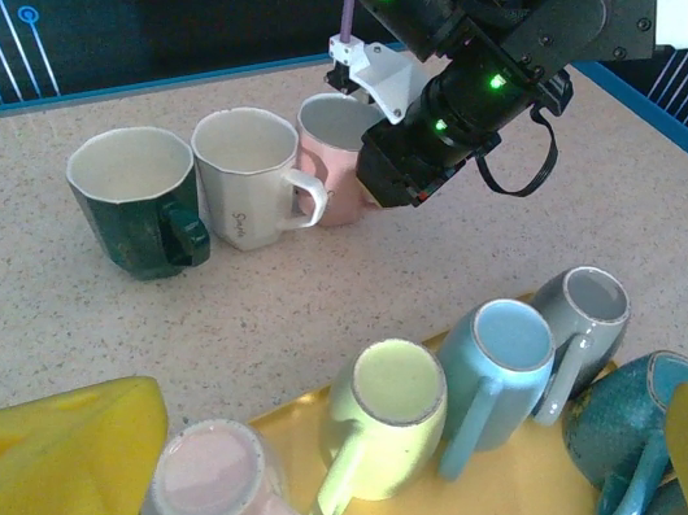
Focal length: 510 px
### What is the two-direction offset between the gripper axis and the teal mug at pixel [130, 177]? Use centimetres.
21.9 to the left, 7.2 down

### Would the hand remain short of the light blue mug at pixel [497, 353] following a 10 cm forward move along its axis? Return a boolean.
true

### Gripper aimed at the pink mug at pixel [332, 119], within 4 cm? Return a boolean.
false

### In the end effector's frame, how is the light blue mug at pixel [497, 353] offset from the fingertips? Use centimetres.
5.3 to the right, 14.7 down, 18.1 forward

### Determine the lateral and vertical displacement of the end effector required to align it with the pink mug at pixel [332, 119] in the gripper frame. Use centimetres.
7.6 to the left, 5.5 down

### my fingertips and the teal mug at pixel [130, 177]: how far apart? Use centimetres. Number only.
37.0

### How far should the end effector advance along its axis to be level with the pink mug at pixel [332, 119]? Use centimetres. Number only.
39.2

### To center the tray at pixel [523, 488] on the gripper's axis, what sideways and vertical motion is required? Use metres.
0.081 to the right, 0.266 down

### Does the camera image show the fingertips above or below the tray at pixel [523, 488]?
above

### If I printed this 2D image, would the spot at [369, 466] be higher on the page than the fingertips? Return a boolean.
false

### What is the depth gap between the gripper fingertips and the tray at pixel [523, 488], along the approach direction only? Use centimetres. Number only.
17.2

